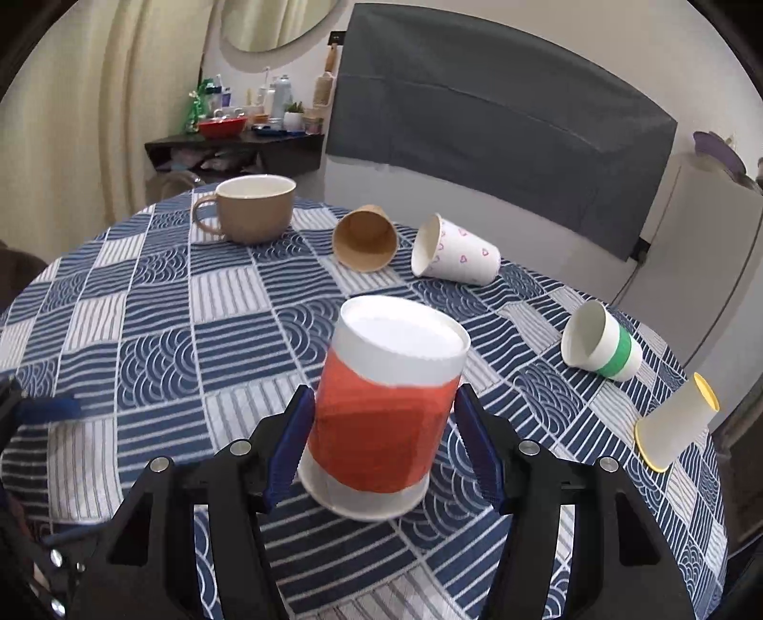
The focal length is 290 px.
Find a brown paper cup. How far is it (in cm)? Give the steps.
Position in the image: (365, 239)
Edges: (338, 260), (391, 222)
Apparent span = sqrt((391 - 338)^2 + (260 - 222)^2) = 65 px
Physical span: about 7.1 cm
Distance = focal length * physical span / apparent span = 290 * 7.1 / 65 = 31.7 cm
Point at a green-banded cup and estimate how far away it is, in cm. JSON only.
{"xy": [601, 344], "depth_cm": 22.1}
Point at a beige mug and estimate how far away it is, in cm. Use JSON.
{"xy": [253, 205], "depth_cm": 27.7}
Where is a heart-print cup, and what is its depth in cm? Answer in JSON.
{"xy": [458, 255], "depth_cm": 30.0}
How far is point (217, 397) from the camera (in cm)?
16.9
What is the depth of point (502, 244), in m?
0.910
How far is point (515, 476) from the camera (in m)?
0.065
